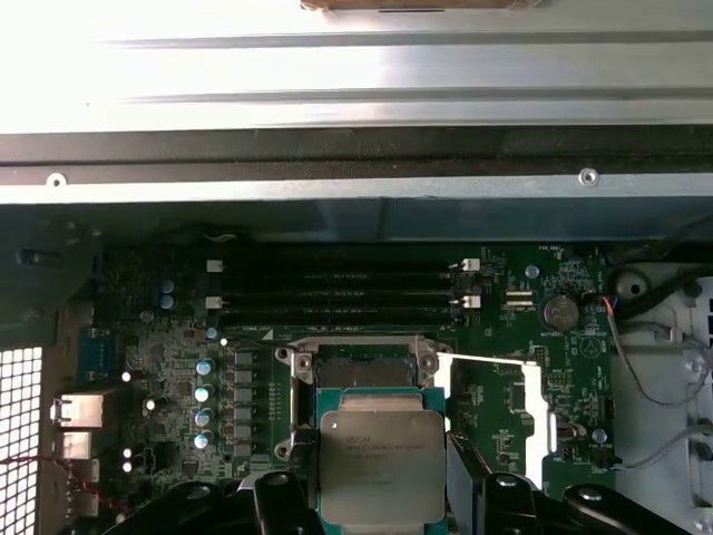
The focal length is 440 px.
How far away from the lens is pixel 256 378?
0.26 meters

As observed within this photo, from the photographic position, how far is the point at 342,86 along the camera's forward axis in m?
0.28

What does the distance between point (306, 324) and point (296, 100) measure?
14.4 centimetres

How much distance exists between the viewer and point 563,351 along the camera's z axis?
0.25m

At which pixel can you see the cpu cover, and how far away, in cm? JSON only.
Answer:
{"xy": [533, 406], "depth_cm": 20.4}

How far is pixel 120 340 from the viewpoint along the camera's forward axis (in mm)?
259

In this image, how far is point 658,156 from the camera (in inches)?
4.39

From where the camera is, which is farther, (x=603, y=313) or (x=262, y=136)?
(x=603, y=313)

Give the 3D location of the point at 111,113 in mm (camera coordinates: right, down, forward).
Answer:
(-160, -104, 285)

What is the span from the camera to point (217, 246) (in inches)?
10.25

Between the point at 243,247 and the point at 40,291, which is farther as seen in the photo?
the point at 243,247

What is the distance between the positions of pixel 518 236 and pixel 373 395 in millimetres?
133

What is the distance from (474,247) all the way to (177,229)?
16.4 centimetres

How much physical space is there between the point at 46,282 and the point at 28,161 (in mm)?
101

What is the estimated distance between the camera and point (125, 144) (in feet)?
0.37

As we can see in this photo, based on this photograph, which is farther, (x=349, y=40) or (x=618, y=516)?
(x=349, y=40)

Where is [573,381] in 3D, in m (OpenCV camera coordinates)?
(0.125, 0.063, 0.253)

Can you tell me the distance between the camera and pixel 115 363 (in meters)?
0.26
